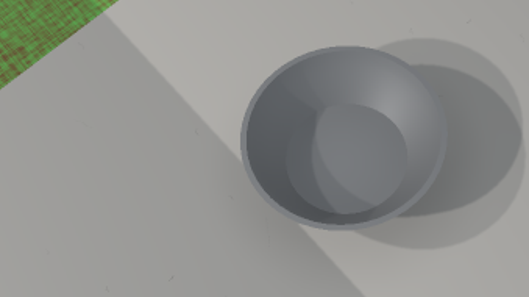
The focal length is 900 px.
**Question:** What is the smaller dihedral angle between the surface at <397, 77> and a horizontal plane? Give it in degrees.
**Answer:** roughly 61 degrees

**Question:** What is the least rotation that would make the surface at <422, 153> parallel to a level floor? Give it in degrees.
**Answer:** roughly 56 degrees

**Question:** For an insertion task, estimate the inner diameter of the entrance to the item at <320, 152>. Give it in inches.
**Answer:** roughly 4.3 inches

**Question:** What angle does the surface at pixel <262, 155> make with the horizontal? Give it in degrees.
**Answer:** roughly 57 degrees

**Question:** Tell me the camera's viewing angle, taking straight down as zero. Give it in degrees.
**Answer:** roughly 28 degrees

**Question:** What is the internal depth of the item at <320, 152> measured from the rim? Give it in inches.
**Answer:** roughly 1.2 inches

